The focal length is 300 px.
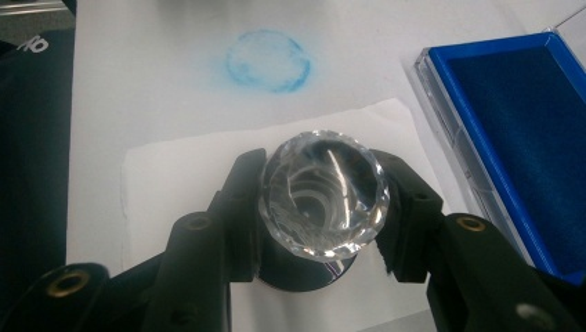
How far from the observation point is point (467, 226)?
7.1cm

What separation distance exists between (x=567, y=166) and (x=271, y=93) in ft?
0.501

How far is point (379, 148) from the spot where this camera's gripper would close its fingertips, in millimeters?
61

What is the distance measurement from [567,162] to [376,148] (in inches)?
3.63

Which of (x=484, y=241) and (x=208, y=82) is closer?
(x=484, y=241)

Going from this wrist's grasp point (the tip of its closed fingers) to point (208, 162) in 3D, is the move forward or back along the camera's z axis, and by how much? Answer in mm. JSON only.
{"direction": "forward", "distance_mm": 35}

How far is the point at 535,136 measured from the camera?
0.151 m

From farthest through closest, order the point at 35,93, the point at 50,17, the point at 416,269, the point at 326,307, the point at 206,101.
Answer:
the point at 50,17 > the point at 35,93 > the point at 206,101 > the point at 326,307 > the point at 416,269

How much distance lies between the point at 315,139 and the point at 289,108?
73mm

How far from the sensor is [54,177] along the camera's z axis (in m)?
0.150

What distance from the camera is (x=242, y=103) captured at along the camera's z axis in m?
0.162

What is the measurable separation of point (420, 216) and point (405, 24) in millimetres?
162

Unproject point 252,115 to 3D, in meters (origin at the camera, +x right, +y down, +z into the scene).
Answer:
(-0.021, -0.027, 0.159)

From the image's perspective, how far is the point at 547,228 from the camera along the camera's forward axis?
0.435ft

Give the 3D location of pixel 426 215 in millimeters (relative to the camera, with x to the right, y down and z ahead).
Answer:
(35, 12, 77)

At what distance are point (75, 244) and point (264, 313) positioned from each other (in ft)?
0.287

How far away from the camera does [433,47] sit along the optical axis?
0.167 metres

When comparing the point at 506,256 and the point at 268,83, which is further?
the point at 268,83

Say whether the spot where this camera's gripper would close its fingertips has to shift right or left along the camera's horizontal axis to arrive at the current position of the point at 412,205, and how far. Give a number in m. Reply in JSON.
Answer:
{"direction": "right", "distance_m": 0.022}

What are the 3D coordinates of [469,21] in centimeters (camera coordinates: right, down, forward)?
(11.9, -9.7, 19.9)

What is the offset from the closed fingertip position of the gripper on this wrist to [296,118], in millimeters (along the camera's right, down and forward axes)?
(-6, -34, 48)

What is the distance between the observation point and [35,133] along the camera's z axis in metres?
0.170

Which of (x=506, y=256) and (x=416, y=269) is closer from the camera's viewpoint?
(x=506, y=256)

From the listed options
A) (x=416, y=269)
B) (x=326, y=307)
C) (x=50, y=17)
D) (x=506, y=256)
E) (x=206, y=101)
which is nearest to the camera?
(x=506, y=256)

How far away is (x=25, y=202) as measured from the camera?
5.66 inches

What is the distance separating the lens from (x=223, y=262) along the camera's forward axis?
0.203ft

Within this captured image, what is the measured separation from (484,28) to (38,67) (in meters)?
0.296
